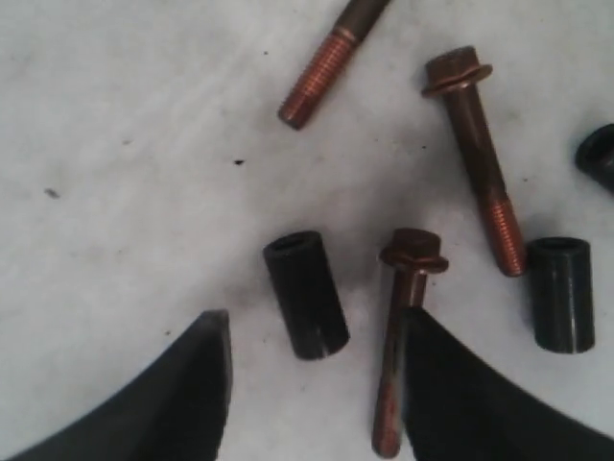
The spot at pixel column 153, row 408 from the sleeve at column 307, row 293, distance?
A: 11.0 centimetres
B: 19.1 centimetres
C: 6.3 centimetres
D: 33.3 centimetres
C
Compare the depth of the spot at pixel column 153, row 408 and the sleeve at column 307, row 293. Which is farther?
A: the spot at pixel column 153, row 408
B: the sleeve at column 307, row 293
B
I'd like the distance from the camera to the spot at pixel column 307, row 352.
A: 6.5 centimetres
B: 13.7 centimetres
B
Could you tell me how far apart the spot at pixel column 307, row 352 and the spot at pixel column 274, row 128 really are?
A: 6.6 centimetres
B: 11.9 centimetres
A
What's the as-the-crow-flies distance from the spot at pixel column 518, row 44 to the spot at pixel column 127, row 441?
A: 7.2 centimetres
B: 14.8 centimetres
B
What is the depth value of the spot at pixel column 127, row 441?
A: 13.3 centimetres
B: 6.5 centimetres
B
